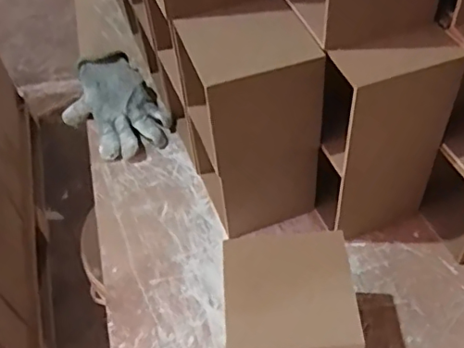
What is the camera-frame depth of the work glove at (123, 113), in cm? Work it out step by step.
Edges: (78, 62), (139, 149)
Real size across the line of sight ≈ 14.2 cm
Size in the image = √((139 − 78)² + (149 − 62)²) = 106 px
Focal length ≈ 540 px
Distance = focal length × real size / size in the image = 540 × 14.2 / 106 = 72.3 cm
